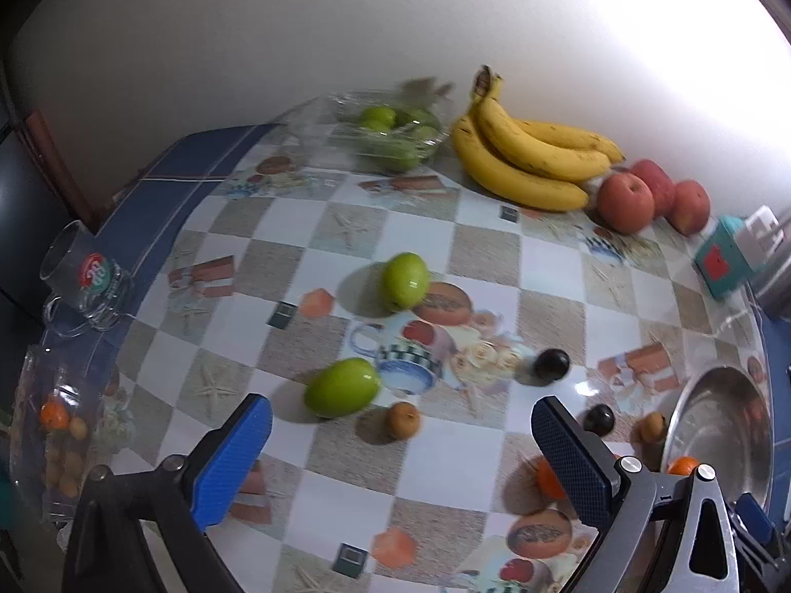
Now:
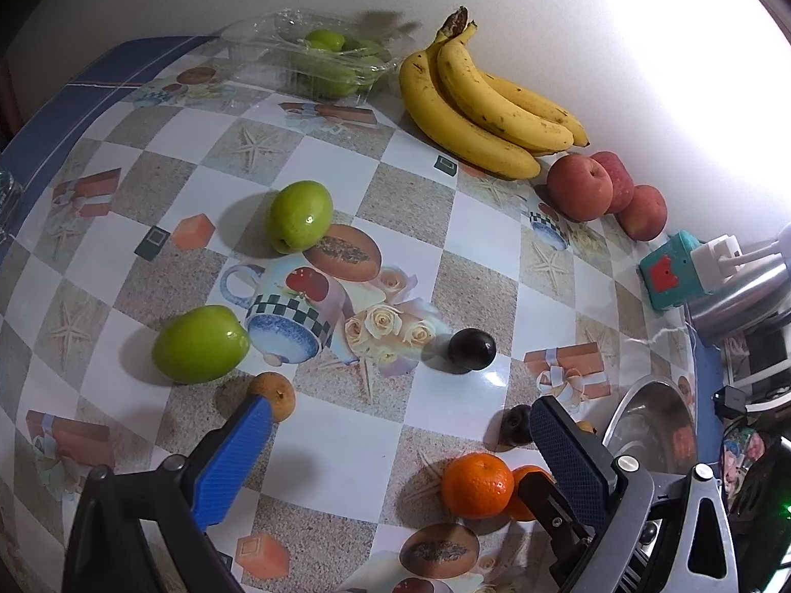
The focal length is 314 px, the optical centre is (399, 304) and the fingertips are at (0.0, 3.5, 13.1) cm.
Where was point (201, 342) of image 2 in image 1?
[346, 386]
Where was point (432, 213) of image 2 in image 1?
[505, 259]
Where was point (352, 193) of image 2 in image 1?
[439, 254]
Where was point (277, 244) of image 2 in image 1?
[390, 306]
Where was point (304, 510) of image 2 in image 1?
[430, 506]
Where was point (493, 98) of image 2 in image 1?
[534, 145]
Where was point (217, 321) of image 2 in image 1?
[358, 369]
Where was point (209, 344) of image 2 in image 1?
[353, 386]
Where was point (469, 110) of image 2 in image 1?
[516, 160]
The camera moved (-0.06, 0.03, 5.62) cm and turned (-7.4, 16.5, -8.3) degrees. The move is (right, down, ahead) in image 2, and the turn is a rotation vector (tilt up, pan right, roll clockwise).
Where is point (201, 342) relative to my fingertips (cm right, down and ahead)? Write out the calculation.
Same point in image 1: (346, 386)
Lens distortion: too large to triangulate
Depth by eye: about 12.5 cm
Right of the camera: about -9.2 cm
Down from the camera: about 1.8 cm
Offset = (right, down, depth) - fingertips = (-9.2, 1.8, 12.5) - (0.0, 3.5, 13.1) = (-9.2, -1.7, -0.6) cm
Would the fingertips close on that exact spot? no
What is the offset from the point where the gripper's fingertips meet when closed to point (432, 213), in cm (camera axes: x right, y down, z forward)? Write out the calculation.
Same point in image 1: (505, 259)
Lens distortion: too large to triangulate
Depth by eye: about 23.2 cm
Right of the camera: about 2.5 cm
Down from the camera: about -7.0 cm
Offset = (right, down, depth) - fingertips = (2.5, -7.0, 23.2) - (0.0, 3.5, 13.1) = (2.5, -10.5, 10.1) cm
Would the fingertips close on that exact spot? no
